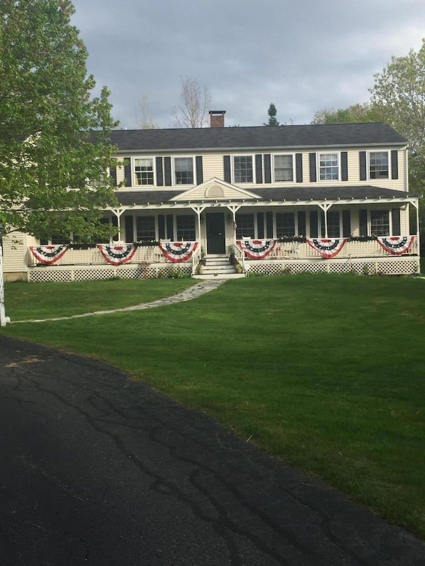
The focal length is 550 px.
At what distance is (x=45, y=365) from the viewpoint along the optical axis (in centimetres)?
952

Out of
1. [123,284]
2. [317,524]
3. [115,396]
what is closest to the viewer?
[317,524]

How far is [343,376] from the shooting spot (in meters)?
8.23

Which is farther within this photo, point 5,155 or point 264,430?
point 5,155

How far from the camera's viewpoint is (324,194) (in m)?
28.2

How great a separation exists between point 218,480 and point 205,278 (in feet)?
67.5

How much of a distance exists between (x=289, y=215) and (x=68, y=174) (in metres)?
14.8

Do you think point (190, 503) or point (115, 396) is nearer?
point (190, 503)

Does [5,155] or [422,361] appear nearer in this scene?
[422,361]

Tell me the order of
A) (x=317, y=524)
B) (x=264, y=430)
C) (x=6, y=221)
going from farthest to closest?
(x=6, y=221) → (x=264, y=430) → (x=317, y=524)

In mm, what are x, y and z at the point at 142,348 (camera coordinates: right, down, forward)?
(-1373, 1288, 10859)

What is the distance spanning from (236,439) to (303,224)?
25190 mm

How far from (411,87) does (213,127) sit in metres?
18.9

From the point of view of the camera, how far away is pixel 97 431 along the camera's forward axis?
592 centimetres

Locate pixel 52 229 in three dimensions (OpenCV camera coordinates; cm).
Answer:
(-549, -184, 1897)

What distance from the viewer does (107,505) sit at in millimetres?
4133

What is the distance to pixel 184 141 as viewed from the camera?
3092 centimetres

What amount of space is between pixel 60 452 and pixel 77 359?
186 inches

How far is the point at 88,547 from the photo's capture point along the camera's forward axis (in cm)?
355

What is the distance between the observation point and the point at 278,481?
14.9 ft

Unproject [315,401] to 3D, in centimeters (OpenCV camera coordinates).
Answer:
(128, 147, 687)

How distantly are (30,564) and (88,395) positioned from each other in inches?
163

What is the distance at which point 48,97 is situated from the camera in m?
20.2
